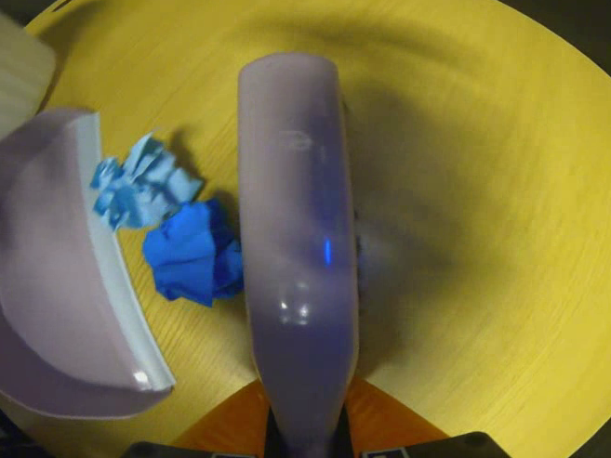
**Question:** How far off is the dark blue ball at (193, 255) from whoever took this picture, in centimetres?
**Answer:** 12.3 centimetres

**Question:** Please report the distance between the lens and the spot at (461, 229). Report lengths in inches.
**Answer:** 5.1 inches

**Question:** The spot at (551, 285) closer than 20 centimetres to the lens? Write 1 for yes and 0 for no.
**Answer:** 1

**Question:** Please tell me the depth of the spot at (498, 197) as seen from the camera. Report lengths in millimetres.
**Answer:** 128 millimetres

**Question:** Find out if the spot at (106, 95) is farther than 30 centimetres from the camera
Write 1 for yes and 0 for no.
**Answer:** 0

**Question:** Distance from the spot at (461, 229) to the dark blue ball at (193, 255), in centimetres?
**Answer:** 12.6 centimetres

